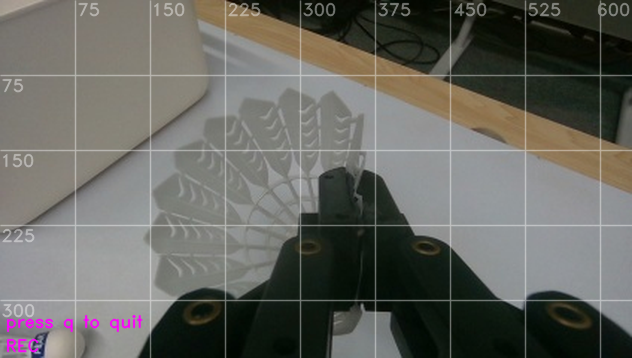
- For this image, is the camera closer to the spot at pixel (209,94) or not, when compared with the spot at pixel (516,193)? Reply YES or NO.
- NO
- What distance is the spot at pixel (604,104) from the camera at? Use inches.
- 54.8 in
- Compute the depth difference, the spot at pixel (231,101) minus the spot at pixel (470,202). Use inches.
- 2.5 in
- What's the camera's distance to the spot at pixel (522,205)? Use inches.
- 11.8 in
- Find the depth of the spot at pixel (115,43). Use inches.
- 9.3 in
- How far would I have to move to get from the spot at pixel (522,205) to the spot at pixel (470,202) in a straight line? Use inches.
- 2.0 in
